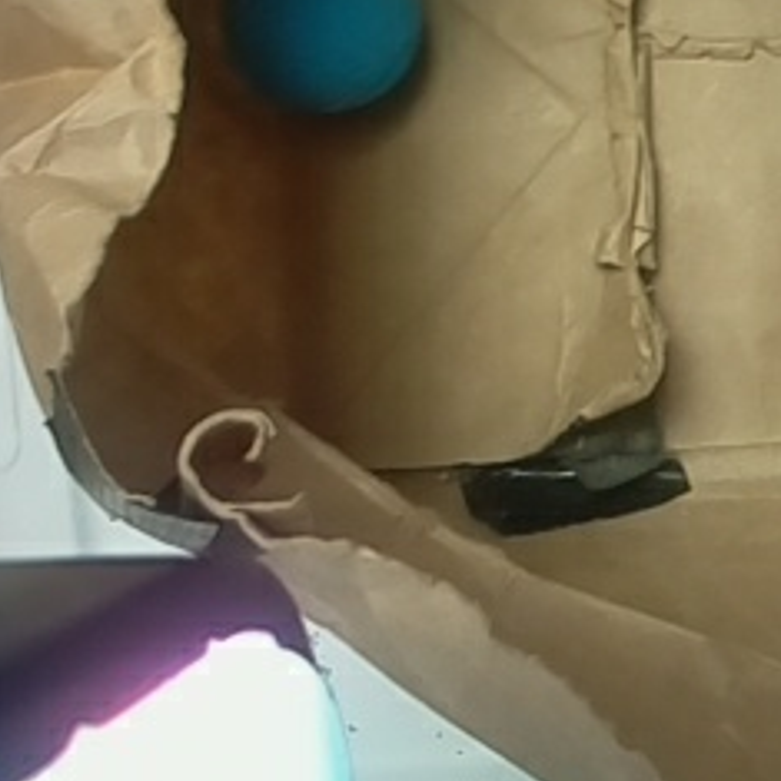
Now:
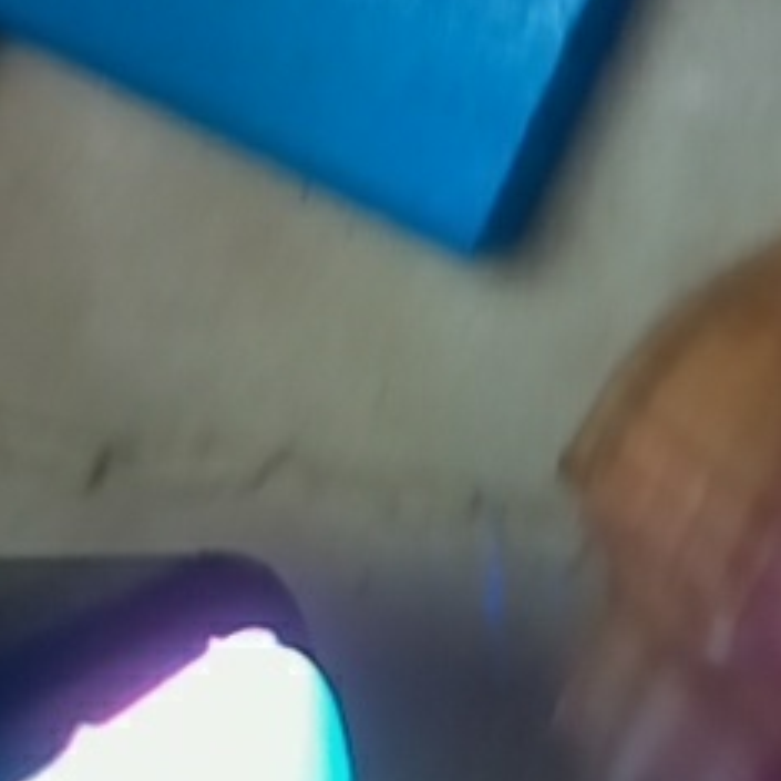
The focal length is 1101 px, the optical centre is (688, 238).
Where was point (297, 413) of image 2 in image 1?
out of view
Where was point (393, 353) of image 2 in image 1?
out of view
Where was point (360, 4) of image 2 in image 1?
out of view
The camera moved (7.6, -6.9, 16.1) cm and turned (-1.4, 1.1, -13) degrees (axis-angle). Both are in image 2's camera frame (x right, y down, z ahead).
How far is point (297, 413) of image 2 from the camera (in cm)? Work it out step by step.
Same point in image 1: out of view, so can't triangulate
Depth by eye ≈ 10.2 cm
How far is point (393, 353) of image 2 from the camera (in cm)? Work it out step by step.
Same point in image 1: out of view, so can't triangulate
Depth by eye ≈ 10.2 cm
